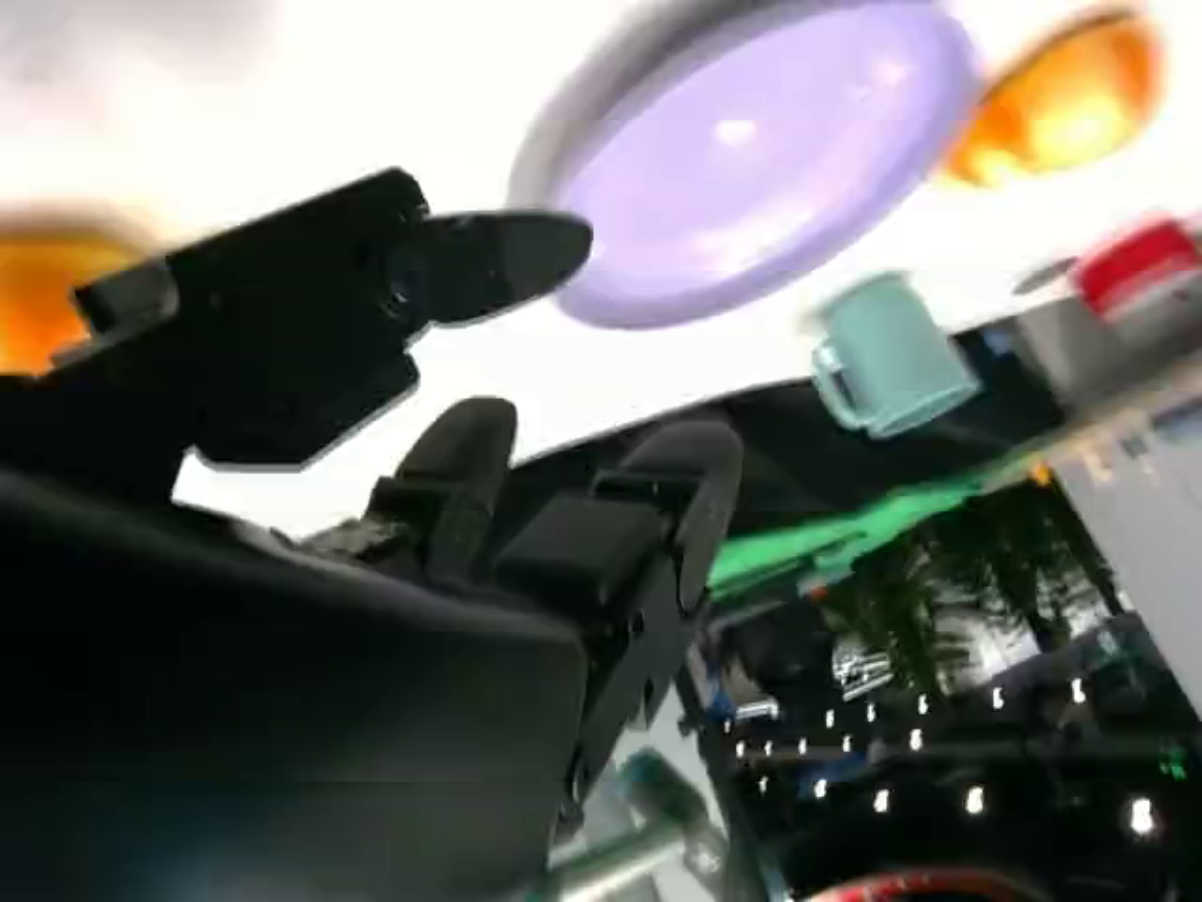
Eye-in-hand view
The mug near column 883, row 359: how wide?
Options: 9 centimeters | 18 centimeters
9 centimeters
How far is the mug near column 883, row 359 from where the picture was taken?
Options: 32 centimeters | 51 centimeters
51 centimeters
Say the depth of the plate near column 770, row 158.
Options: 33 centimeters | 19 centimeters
33 centimeters
